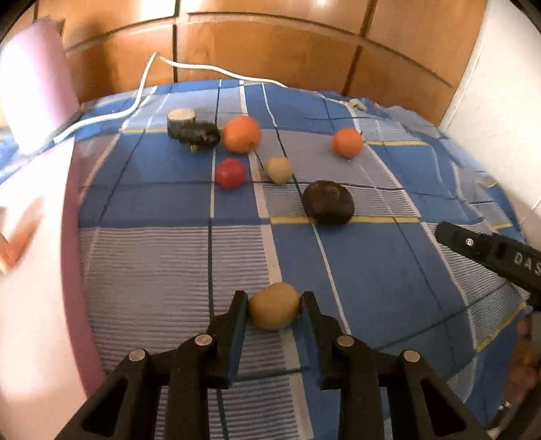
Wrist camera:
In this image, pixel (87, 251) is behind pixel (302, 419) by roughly 4.3 centimetres.
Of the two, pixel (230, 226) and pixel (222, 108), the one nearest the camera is pixel (230, 226).
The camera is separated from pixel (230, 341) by 7.0 centimetres.
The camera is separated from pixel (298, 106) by 32.4 centimetres.
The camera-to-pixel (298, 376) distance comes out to 9.7 centimetres.
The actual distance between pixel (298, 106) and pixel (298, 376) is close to 35.2 centimetres.
